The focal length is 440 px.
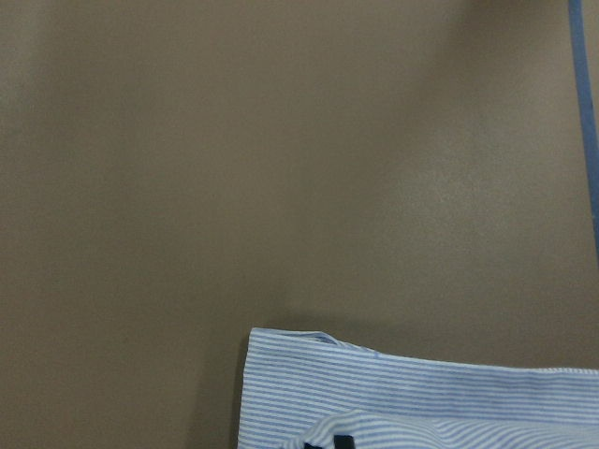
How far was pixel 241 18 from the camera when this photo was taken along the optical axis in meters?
0.281

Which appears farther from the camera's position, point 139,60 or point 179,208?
point 139,60

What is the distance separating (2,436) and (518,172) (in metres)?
0.309

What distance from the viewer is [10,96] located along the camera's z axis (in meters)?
0.254

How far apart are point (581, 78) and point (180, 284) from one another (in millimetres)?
287

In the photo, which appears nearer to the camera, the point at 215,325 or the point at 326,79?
the point at 215,325

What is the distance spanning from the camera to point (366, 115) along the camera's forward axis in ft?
0.878

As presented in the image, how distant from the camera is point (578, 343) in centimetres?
23.6

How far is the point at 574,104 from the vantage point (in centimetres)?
28.1

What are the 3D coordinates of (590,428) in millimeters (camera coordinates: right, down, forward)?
(144, 100, 214)

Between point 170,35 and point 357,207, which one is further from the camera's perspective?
point 170,35

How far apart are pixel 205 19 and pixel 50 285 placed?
18.6 cm

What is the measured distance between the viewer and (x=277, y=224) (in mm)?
243

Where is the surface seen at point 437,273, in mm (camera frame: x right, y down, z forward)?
(76, 26, 242)

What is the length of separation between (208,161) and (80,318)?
0.107 meters

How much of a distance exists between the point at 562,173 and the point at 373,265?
0.134 meters

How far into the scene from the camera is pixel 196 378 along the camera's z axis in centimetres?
21.7

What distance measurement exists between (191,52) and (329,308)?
178mm

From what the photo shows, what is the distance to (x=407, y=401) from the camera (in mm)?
213

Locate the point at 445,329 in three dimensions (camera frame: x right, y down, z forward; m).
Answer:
(0.078, 0.055, 0.233)

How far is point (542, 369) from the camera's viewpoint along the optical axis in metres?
0.225

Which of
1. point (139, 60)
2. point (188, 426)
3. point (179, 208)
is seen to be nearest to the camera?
point (188, 426)

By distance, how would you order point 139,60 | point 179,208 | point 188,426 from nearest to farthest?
point 188,426 → point 179,208 → point 139,60
